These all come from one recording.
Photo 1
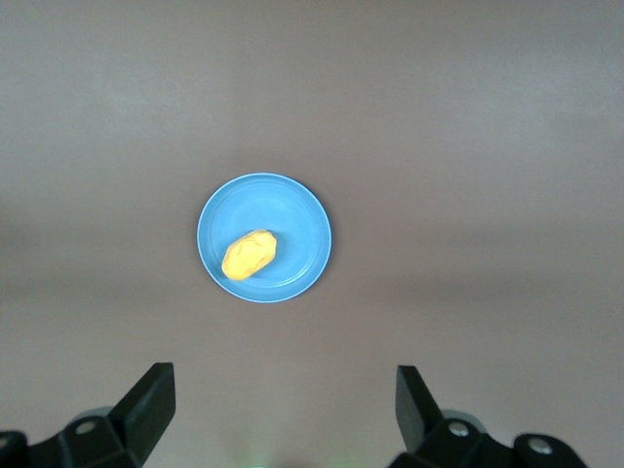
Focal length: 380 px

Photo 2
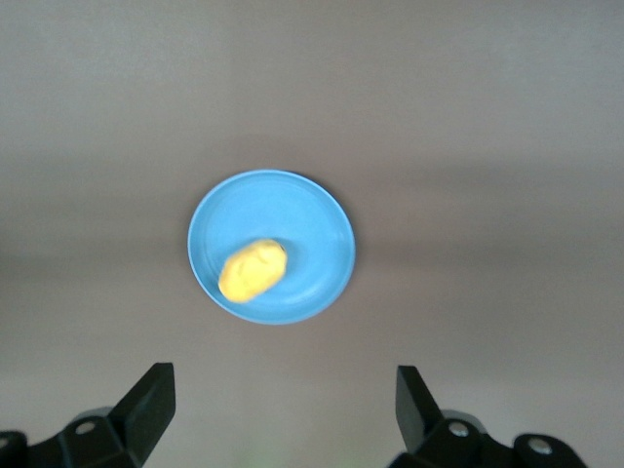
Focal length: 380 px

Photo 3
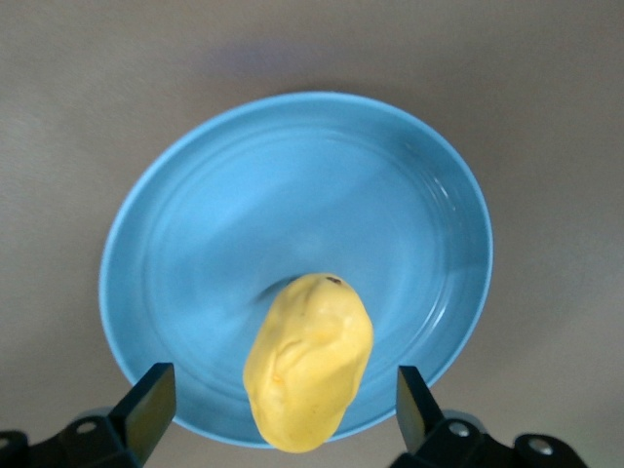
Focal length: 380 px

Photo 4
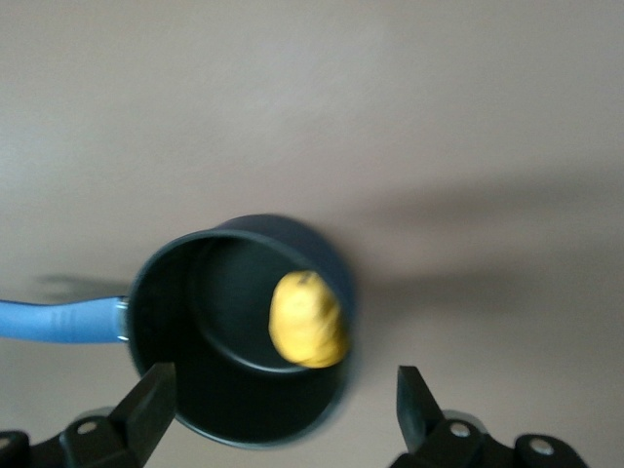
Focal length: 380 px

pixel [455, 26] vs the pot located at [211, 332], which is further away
The pot located at [211, 332].
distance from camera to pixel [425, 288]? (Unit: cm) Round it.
Approximately 31 cm.
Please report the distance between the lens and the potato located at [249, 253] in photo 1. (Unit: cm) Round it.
Approximately 53 cm.
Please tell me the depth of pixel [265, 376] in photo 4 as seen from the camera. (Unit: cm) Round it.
Approximately 34 cm.
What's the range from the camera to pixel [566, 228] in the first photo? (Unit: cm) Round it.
Approximately 58 cm.
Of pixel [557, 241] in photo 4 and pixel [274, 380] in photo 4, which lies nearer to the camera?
Pixel [557, 241] in photo 4.
